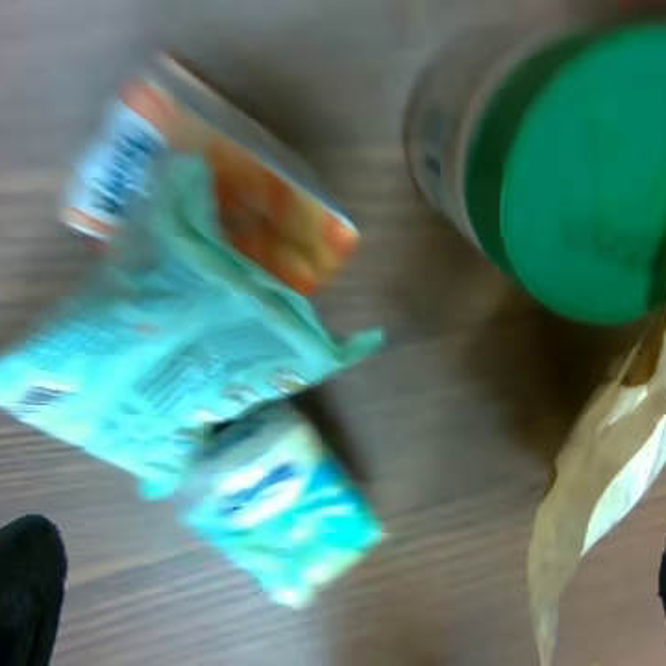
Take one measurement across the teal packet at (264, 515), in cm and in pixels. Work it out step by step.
Actual span ~ 5.7 cm
Edges: (224, 556), (329, 451)
Span in the image = sqrt((329 - 224)**2 + (556 - 451)**2) = 148 px
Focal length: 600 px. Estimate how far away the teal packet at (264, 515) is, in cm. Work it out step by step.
Distance from the camera = focal length * actual span / span in the image = 600 * 5.7 / 148 = 23.1 cm
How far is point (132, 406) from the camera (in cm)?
19.2
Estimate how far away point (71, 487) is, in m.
0.235
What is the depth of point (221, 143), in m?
0.164
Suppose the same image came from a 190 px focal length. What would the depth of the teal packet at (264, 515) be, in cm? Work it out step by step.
Distance from the camera = focal length * actual span / span in the image = 190 * 5.7 / 148 = 7.3 cm
